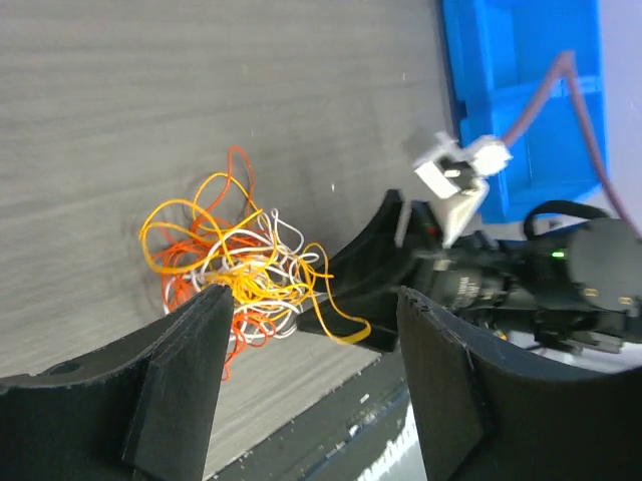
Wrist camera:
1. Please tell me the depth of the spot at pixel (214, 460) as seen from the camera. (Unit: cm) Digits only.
30.6
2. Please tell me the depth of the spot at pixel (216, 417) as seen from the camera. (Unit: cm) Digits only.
30.6
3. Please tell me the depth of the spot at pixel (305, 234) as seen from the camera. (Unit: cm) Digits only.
36.0
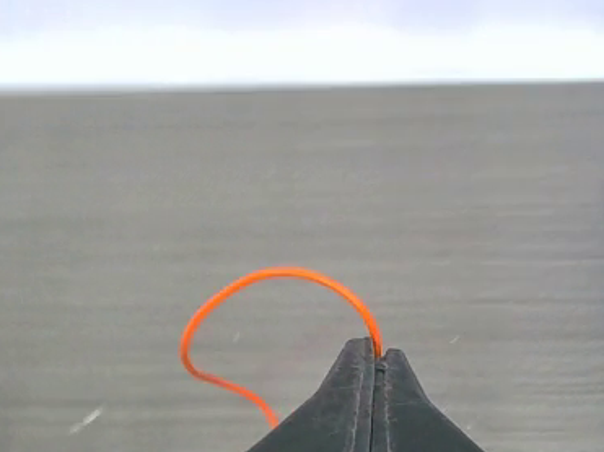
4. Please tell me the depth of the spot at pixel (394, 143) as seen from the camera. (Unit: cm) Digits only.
55.4
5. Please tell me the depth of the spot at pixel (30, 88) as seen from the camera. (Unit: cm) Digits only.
66.5
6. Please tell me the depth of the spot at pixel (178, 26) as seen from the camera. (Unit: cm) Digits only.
62.3
